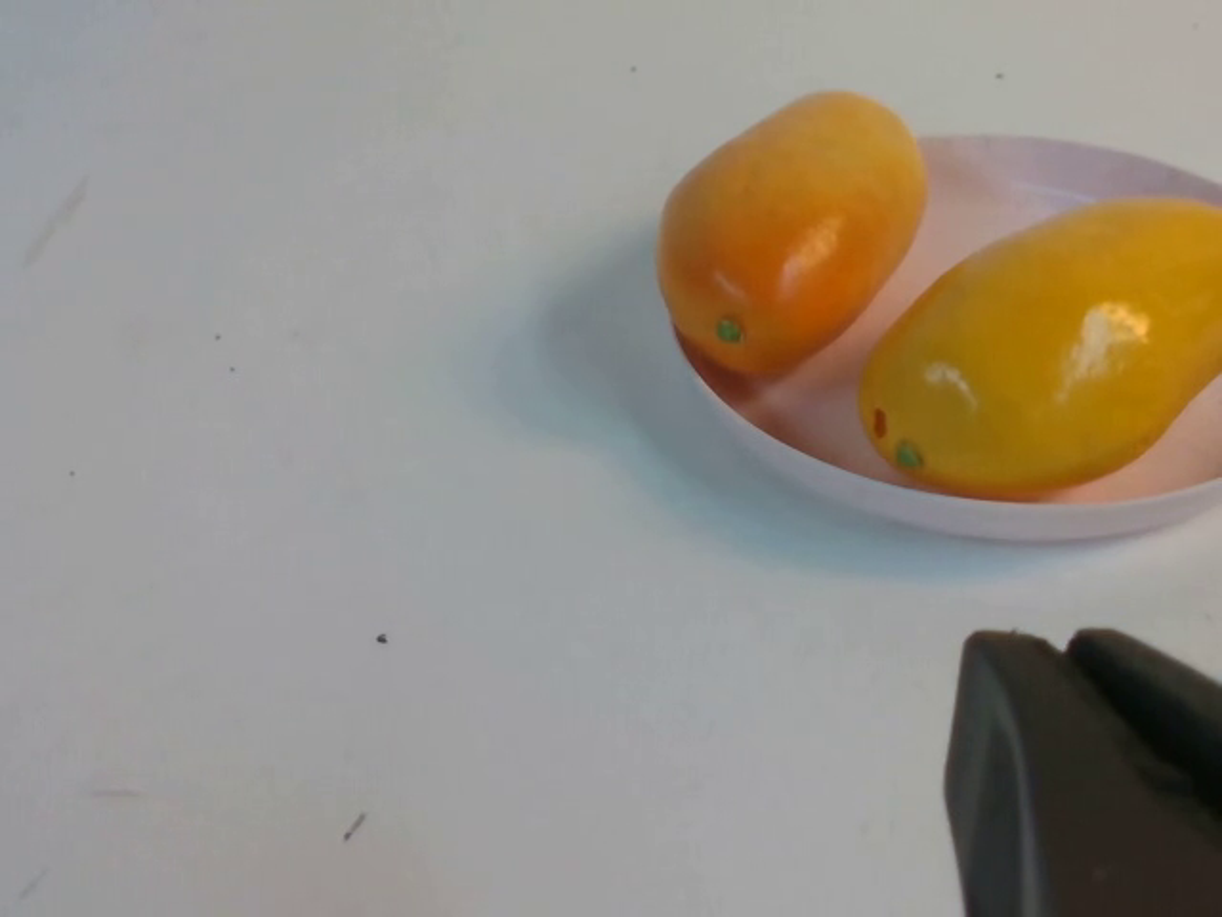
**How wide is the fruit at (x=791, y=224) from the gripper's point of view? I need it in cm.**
6.1 cm

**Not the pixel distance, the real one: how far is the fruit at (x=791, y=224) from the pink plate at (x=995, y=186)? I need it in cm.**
13.2 cm

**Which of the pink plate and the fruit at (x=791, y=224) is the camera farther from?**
the pink plate

